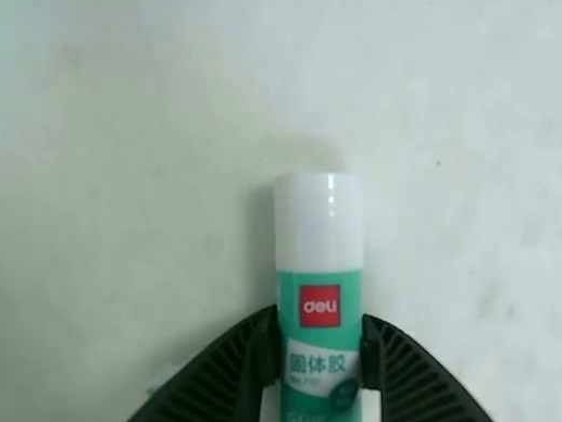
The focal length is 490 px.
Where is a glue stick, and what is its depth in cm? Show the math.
Pixel: (320, 259)
Edge pixels: (283, 343), (359, 343)
Span in pixels = 359 - 283 = 76 px
Actual span ≈ 1.9 cm
Distance = focal length · actual span / span in pixels = 490 · 1.9 / 76 = 12.2 cm
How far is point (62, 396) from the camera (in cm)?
14.6
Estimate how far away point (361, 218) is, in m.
0.129
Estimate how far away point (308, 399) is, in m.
0.123
